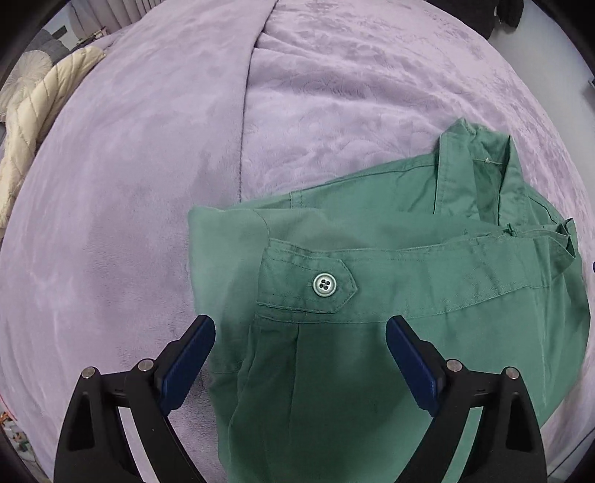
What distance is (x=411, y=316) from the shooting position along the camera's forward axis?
0.434 ft

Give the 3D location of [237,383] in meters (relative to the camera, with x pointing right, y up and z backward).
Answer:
(-0.039, -0.082, -0.128)

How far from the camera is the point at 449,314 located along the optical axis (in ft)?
0.436

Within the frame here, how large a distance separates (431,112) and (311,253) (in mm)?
215

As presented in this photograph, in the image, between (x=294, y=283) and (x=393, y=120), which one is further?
(x=393, y=120)

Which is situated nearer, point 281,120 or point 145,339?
point 145,339

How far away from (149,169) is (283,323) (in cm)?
16.0

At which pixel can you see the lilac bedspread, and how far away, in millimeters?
(149, 186), 150 millimeters

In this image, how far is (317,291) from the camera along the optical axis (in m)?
0.129

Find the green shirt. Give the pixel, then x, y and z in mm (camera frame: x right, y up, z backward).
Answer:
(391, 297), at (57, -26, -133)

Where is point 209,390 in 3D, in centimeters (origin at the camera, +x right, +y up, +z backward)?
(-6.0, -9.1, -12.9)

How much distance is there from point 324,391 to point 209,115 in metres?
0.234

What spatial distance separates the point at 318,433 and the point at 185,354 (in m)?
0.093

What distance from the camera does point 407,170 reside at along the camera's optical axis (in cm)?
17.6

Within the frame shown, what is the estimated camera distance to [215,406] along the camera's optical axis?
12.5cm

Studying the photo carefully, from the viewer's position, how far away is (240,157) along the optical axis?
0.567 feet

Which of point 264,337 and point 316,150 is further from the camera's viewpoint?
point 316,150

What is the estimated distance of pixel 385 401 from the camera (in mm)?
113

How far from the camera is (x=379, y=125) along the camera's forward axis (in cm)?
18.3
